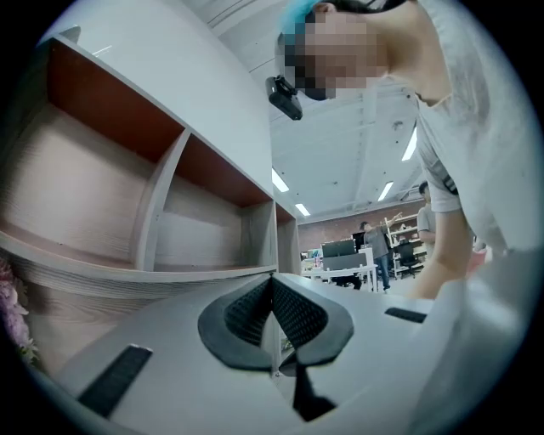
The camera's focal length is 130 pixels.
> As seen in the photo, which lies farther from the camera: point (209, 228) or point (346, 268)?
Point (346, 268).
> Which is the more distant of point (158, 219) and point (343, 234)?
Point (343, 234).
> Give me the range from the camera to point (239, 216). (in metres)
0.446 m.
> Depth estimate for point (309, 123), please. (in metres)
1.664 m.
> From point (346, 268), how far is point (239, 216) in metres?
2.352 m.
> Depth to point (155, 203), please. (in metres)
0.116 m.
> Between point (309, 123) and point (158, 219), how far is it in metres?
2.173 m.
